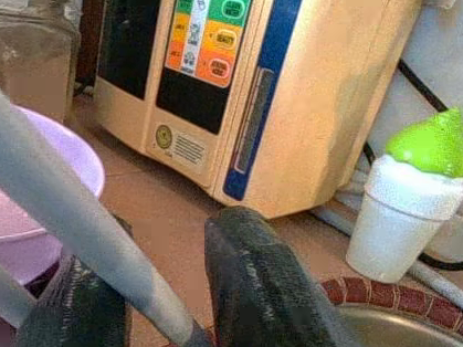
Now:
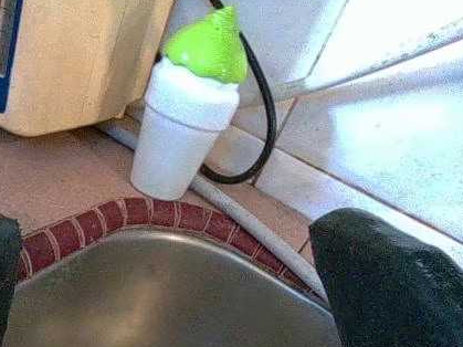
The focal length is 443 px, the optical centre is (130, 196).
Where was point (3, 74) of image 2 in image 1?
[244, 171]
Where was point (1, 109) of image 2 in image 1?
[239, 198]
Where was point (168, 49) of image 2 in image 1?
[390, 147]
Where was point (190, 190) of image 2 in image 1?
[408, 274]
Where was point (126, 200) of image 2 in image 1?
[345, 279]
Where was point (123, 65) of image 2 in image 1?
[338, 158]
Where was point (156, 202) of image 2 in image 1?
[374, 284]
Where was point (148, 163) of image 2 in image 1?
[367, 246]
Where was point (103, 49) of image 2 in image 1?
[325, 147]
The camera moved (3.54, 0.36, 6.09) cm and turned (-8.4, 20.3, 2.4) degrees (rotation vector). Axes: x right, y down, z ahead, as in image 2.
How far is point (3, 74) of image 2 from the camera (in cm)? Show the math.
Same point in image 1: (244, 171)
Lens distortion: small
Without the rotation = (244, 171) rotated by (8.4, -20.3, -2.4) degrees = (82, 104)
Disparity in x = 82 - 3 = 79 px
Pixels from centre = 82 - 130 = -48 px
Depth = (focal length * move right - pixels from centre * move ahead) / disparity = (443 * 3.54 - (-48) * 6.09) / 79 = (1568.22 - (-292.32)) / 79 = 1860.54 / 79 = 23.6 cm
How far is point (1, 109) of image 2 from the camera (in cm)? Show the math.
Same point in image 1: (239, 198)
Lens distortion: small
Without the rotation = (239, 198) rotated by (8.4, -20.3, -2.4) degrees = (78, 131)
Disparity in x = 78 - 1 = 77 px
Pixels from centre = 78 - 130 = -52 px
Depth = (focal length * move right - pixels from centre * move ahead) / disparity = (443 * 3.54 - (-52) * 6.09) / 77 = (1568.22 - (-316.68)) / 77 = 1884.9 / 77 = 24.5 cm
